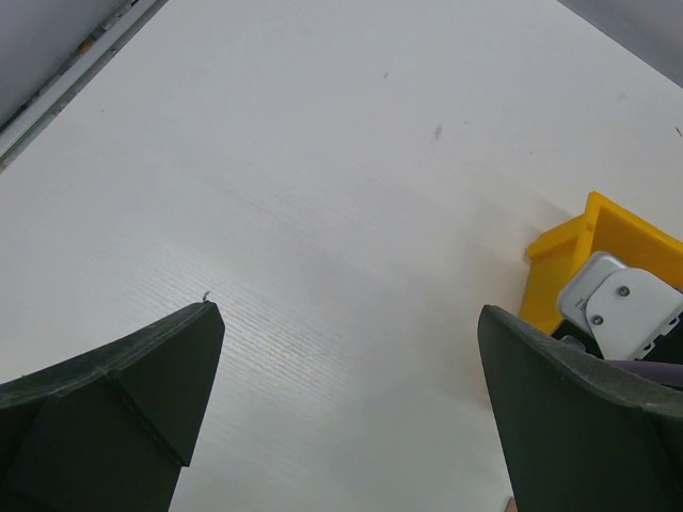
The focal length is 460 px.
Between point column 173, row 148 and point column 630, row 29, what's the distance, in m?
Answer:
0.570 m
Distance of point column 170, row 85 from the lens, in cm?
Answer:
38.6 cm
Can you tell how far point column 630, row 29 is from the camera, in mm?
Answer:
565 mm
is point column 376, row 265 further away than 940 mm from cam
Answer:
no
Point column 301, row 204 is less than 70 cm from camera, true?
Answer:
yes
